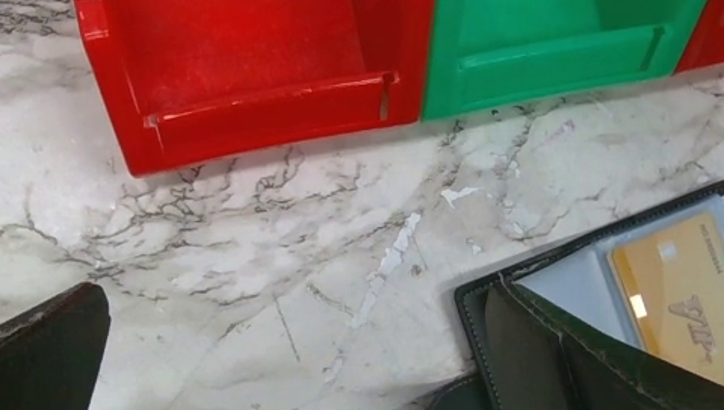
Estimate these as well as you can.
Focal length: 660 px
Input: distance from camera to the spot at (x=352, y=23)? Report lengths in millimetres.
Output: 300 millimetres.
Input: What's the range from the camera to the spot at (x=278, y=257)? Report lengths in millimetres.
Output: 290 millimetres.
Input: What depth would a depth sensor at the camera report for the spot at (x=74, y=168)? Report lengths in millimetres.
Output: 274 millimetres.
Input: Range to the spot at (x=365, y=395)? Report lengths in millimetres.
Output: 294 millimetres.
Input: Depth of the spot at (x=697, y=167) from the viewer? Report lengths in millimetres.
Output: 335 millimetres.
